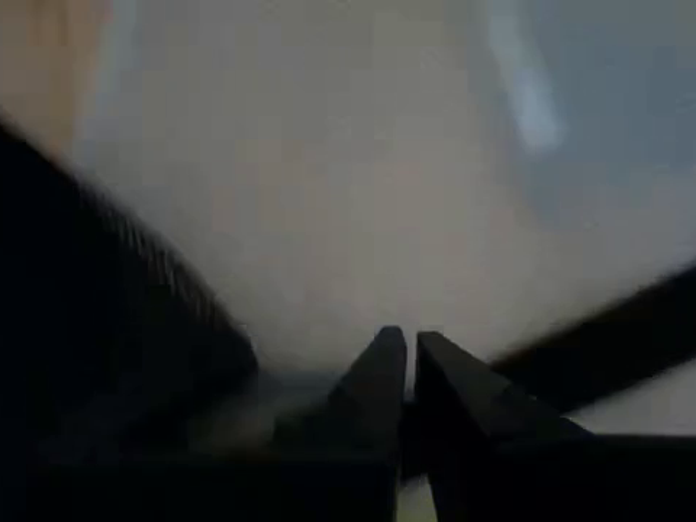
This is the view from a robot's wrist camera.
Out of point 312,71 and point 637,274, which one is the farther away?
Answer:
point 312,71
From where this photo was taken, how far away is point 253,154? Measure in mm. No need to be exact.
Answer:
195 mm
Is the camera more than 90 mm away from point 189,147?
Answer:
yes
Based on this photo, what's the distance between point 312,71 and point 637,274? Measure in mm. No need to be exact.
Answer:
151 mm
Compute the depth of point 80,131 in camera coordinates. Measure in mm. No need to be exact.
Answer:
208 mm
